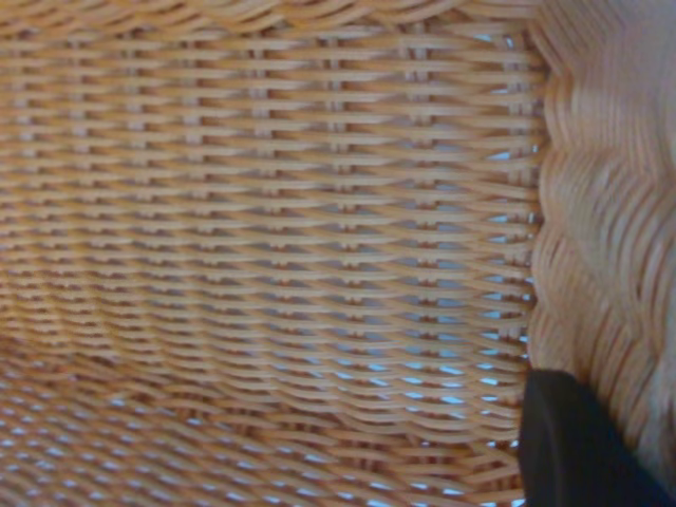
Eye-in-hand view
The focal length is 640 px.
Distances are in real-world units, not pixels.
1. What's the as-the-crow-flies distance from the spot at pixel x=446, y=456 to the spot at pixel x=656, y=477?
Roughly 3.3 inches.
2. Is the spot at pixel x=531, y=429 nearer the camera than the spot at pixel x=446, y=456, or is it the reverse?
The spot at pixel x=531, y=429 is closer to the camera.
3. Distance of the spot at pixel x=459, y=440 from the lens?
Close to 7.6 inches.
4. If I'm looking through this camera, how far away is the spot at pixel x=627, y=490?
3.5 inches, roughly.
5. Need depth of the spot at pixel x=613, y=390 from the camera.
Close to 4.7 inches.
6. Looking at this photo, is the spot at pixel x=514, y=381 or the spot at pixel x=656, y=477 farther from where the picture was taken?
I'd go with the spot at pixel x=514, y=381.
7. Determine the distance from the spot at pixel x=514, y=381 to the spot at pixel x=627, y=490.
Around 3.7 inches.
